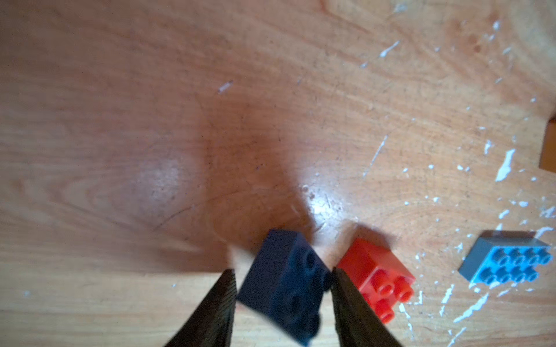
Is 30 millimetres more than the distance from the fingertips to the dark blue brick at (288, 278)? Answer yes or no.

yes

